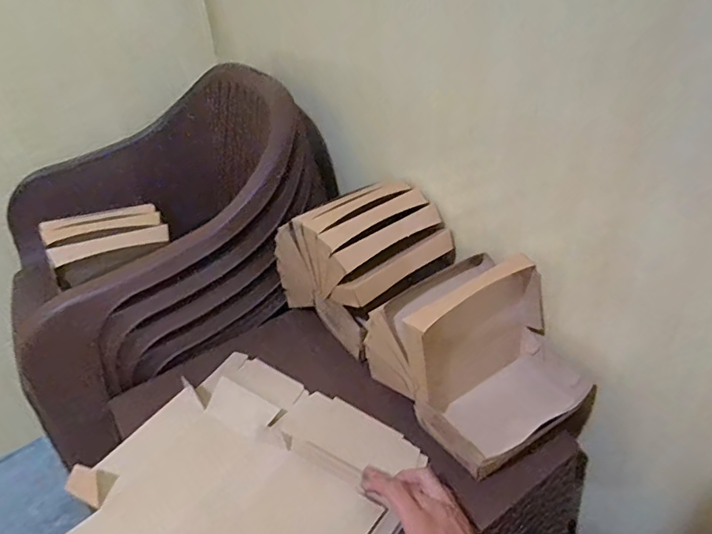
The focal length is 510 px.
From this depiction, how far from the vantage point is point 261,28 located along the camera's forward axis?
98.7 cm

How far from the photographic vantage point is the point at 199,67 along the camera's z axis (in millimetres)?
1219

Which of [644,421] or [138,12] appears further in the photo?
[138,12]

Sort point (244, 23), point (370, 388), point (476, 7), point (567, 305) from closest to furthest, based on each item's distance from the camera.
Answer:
point (476, 7)
point (567, 305)
point (370, 388)
point (244, 23)

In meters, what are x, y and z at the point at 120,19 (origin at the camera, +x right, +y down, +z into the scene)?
(-0.555, -0.585, 1.200)

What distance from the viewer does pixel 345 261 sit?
0.655 m

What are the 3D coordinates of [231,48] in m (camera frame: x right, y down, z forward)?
(-0.273, -0.481, 1.116)

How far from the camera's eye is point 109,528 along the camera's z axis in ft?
1.779

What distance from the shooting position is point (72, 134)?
125.3 cm

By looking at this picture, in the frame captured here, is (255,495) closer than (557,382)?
Yes

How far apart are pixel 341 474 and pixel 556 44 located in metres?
0.509

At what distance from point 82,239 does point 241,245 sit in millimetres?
254

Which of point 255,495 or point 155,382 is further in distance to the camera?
point 155,382

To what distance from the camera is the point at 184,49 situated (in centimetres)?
121.1

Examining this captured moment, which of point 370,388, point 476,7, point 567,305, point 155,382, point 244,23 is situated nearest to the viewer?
point 476,7

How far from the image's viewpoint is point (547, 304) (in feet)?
2.082

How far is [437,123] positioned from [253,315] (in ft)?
1.406

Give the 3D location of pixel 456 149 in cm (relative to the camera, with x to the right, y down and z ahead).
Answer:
(12.9, -15.0, 65.1)

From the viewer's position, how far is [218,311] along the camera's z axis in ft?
2.728

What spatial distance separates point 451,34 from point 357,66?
211mm

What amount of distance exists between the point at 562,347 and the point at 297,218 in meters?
0.390

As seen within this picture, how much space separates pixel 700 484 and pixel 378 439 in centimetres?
35.7

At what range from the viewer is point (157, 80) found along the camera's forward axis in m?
1.240
